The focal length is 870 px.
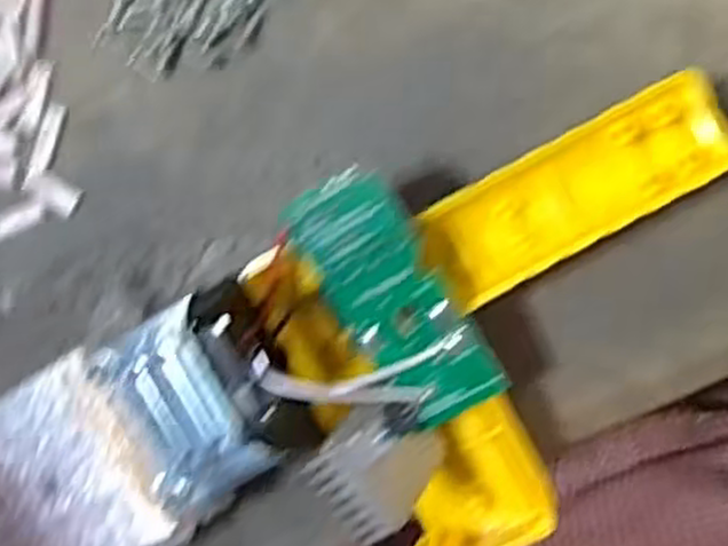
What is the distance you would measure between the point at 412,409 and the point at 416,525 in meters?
0.05

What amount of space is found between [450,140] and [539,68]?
0.04 meters

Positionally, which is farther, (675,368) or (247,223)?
(247,223)

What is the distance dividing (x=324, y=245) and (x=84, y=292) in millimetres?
103

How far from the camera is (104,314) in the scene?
31.8cm

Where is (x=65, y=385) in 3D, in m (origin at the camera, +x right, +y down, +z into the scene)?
(-0.094, 0.036, 0.299)

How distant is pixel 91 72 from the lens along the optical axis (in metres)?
0.32

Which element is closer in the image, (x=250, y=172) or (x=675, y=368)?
(x=675, y=368)

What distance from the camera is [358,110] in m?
0.30

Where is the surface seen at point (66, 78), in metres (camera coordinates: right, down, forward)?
(-0.102, -0.069, 0.324)

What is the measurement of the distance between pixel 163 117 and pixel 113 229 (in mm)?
43

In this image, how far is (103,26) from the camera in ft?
1.03

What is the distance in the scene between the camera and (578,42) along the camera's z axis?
27.8cm

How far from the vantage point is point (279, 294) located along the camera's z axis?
0.28m

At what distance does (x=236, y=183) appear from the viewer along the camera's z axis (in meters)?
0.31

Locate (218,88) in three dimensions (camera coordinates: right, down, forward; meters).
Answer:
(-0.049, -0.064, 0.310)

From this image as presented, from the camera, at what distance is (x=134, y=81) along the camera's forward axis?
316mm

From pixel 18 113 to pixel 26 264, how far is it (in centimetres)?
5.3

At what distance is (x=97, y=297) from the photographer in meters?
0.32

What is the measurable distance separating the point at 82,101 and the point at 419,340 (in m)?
0.15
